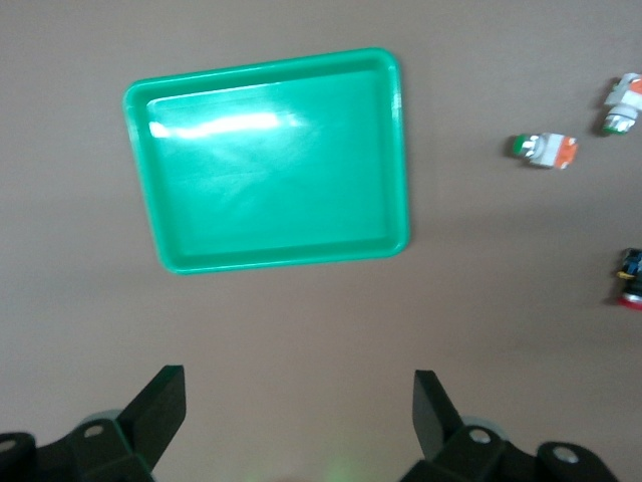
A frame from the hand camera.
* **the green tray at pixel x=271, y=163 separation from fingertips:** 15 inches
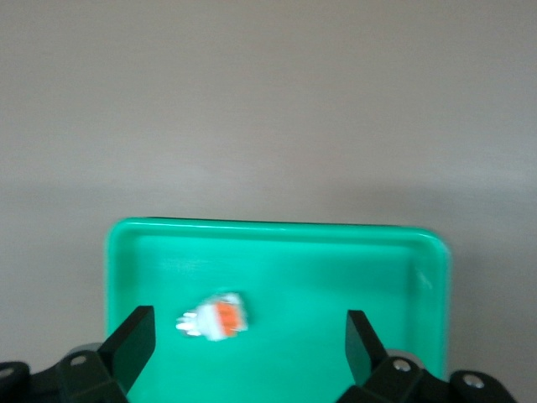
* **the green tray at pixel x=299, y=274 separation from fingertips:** 7 inches
